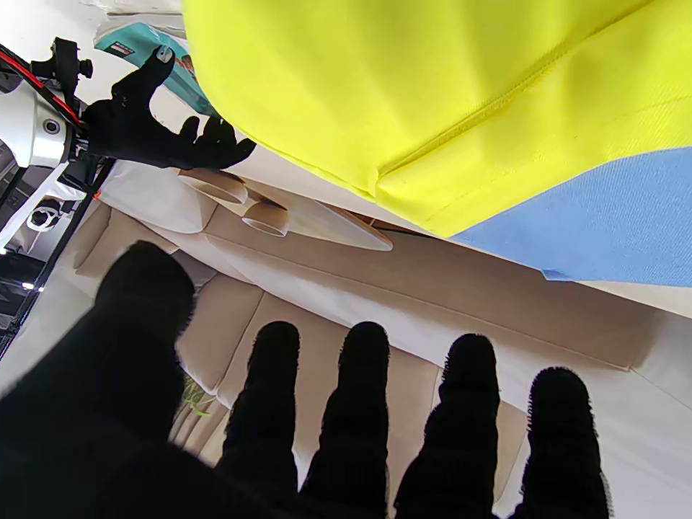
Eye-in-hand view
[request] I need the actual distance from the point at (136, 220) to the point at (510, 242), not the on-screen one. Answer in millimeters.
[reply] 968mm
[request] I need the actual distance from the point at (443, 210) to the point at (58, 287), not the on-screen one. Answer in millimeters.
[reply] 1049mm
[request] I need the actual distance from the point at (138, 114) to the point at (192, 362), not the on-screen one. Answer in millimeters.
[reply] 513mm
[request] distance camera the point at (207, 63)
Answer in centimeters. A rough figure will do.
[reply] 19cm
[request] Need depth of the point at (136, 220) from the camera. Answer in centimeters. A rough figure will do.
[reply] 100cm
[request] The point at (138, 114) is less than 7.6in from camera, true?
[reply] no
